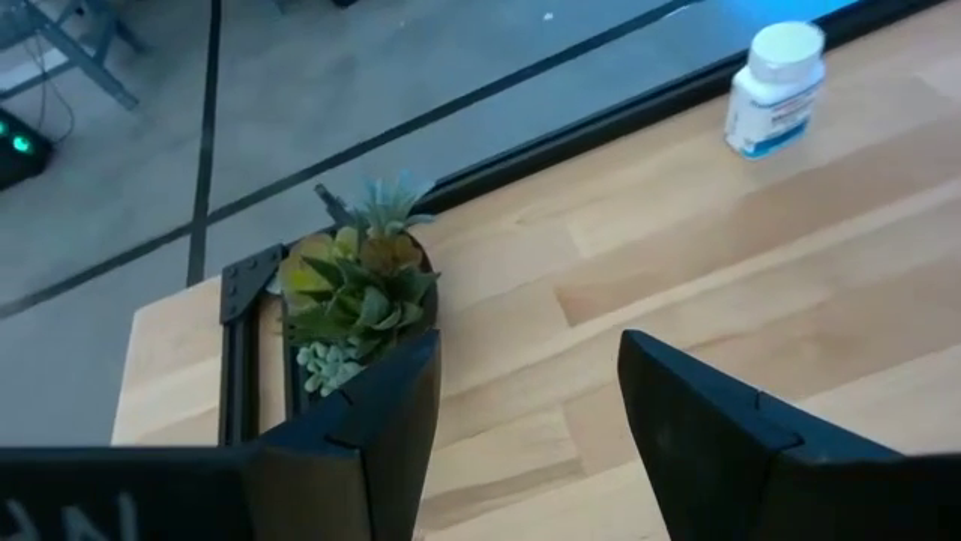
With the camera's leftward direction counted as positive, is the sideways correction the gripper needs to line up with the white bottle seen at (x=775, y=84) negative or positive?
negative

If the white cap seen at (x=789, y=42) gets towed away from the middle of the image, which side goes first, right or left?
right

